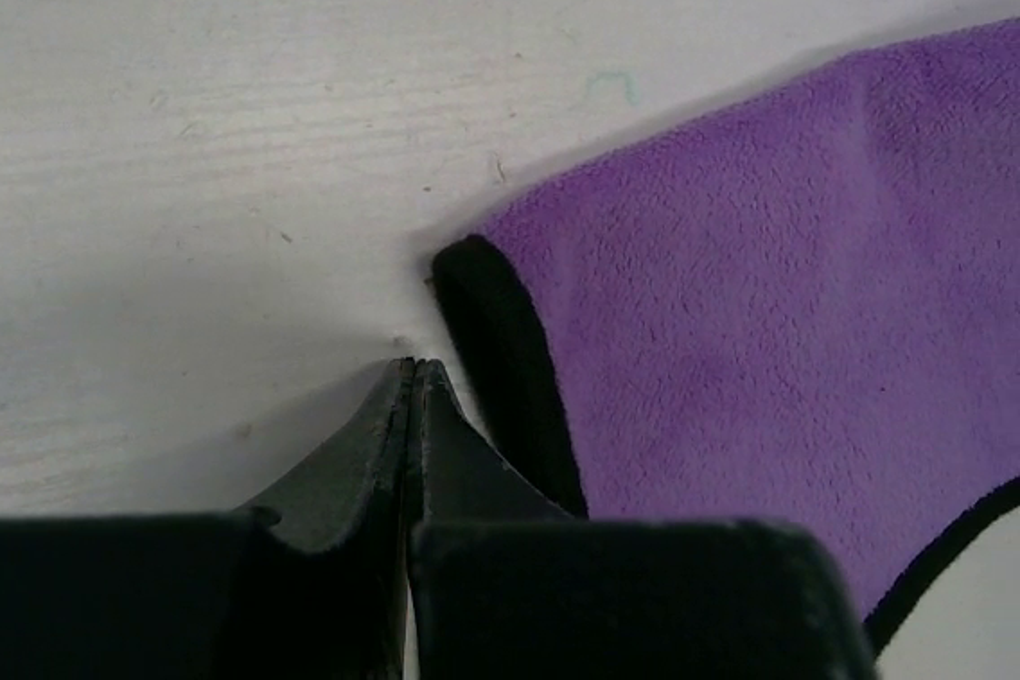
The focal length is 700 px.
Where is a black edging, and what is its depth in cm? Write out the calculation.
Location: (483, 298)
Edges: (474, 396), (551, 366)
Size in pixels = sqrt((551 - 474)^2 + (396 - 366)^2) = 83 px
Physical size: about 1.9 cm
Distance = focal length * physical size / size in pixels = 700 * 1.9 / 83 = 16.0 cm
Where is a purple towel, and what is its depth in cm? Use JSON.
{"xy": [755, 313], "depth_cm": 18.0}
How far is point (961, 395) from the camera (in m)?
0.207
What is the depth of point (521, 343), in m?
0.150
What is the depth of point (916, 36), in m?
0.205
